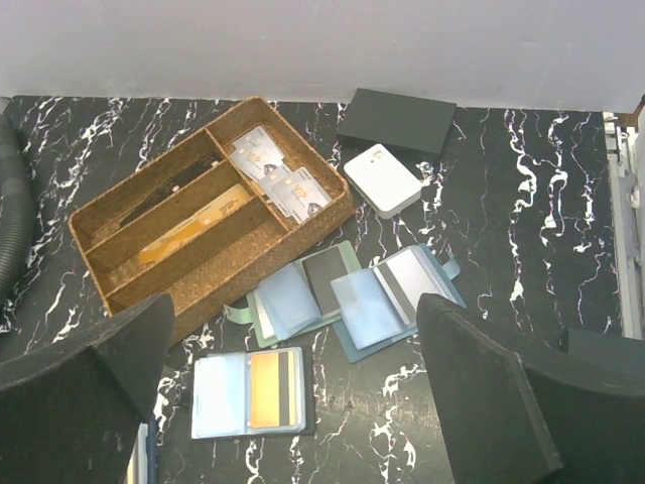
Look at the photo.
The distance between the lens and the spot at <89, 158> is 77.0 centimeters.
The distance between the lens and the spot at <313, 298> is 56.1 centimeters.
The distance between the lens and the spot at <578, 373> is 7.8 centimeters.
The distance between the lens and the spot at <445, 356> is 12.2 centimeters.
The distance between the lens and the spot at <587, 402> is 6.4 centimeters.
